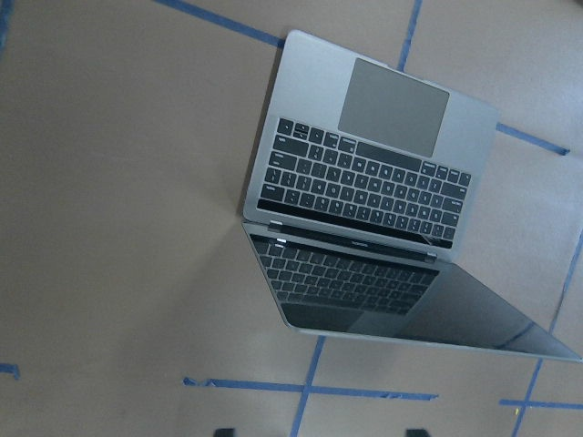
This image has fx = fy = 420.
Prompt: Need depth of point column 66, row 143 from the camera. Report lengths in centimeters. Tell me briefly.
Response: 40.7 cm or so.

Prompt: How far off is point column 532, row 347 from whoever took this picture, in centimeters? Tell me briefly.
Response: Approximately 37.8 cm.

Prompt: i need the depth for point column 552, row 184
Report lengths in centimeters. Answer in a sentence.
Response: Point column 552, row 184 sits about 62.0 cm away.

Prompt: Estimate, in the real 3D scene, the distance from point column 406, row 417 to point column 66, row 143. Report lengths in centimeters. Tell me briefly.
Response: 55.9 cm

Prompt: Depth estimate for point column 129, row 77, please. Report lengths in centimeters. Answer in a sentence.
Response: It's 41.5 cm away.

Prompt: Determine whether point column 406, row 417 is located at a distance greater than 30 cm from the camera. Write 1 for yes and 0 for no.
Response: 1

